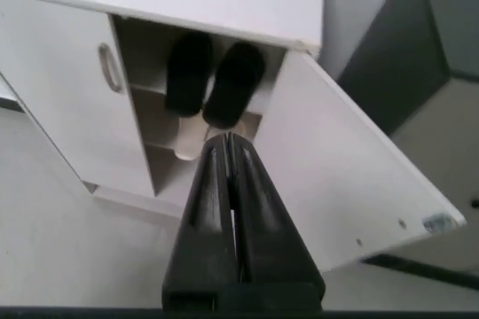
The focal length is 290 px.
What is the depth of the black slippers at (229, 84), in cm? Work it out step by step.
Real size: about 9.3 cm
Edge pixels: (216, 77), (251, 95)
Size in the image = sqrt((251 - 216)^2 + (95 - 77)^2) = 39 px
Depth = focal length * real size / size in the image = 290 * 9.3 / 39 = 69.2 cm
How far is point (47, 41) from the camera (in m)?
0.495
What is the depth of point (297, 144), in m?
0.504
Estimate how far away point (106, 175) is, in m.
0.963
